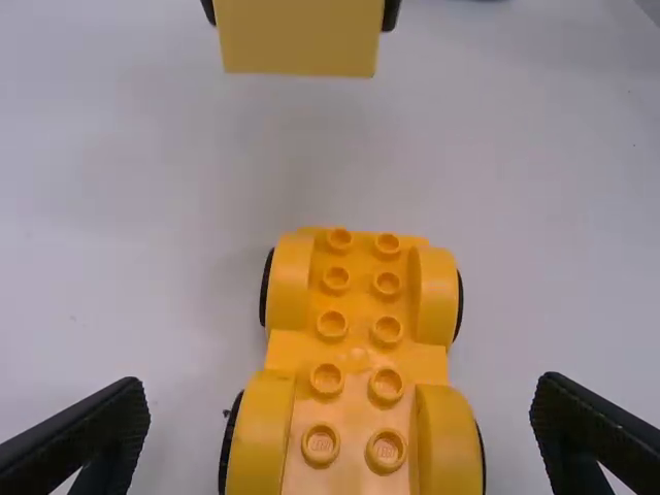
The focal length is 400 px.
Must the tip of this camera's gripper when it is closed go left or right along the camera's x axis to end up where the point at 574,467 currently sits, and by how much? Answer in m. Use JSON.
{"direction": "right", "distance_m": 0.047}

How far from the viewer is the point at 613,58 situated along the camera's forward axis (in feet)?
0.99

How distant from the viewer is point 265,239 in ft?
0.55

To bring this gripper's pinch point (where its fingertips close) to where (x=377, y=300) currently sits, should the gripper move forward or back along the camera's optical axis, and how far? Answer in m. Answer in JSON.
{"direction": "forward", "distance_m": 0.033}

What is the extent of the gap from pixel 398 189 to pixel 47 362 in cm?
15.4

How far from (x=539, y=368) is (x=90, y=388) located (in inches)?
5.89

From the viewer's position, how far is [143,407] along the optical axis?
0.09m

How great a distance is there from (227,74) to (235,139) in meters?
0.07

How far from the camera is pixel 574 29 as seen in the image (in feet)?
1.09

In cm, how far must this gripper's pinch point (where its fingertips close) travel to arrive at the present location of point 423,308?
3.9

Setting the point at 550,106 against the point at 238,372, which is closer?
the point at 238,372

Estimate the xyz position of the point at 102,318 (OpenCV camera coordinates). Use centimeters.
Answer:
(-8.4, 2.4, 14.2)

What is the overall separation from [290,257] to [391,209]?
7.5 cm

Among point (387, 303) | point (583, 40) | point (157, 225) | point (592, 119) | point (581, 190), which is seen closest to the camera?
point (387, 303)

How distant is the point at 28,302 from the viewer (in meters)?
0.14

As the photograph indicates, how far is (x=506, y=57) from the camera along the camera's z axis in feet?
0.95

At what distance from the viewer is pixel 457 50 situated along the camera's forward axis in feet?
0.96

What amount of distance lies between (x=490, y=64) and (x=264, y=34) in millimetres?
250

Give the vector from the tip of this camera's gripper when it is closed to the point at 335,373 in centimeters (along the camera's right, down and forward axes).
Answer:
(-0.1, -0.1, 1.5)

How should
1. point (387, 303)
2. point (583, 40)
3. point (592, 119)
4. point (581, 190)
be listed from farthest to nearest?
1. point (583, 40)
2. point (592, 119)
3. point (581, 190)
4. point (387, 303)

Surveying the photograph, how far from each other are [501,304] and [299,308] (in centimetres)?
8.3

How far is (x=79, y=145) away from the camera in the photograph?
0.20 m

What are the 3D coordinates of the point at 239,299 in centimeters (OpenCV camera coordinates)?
(-3.7, 1.8, 15.0)

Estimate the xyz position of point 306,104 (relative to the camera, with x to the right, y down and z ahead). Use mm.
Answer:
(-19, -86, 235)

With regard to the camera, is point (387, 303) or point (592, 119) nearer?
point (387, 303)

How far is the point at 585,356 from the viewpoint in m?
0.14

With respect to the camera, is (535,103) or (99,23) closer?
(535,103)
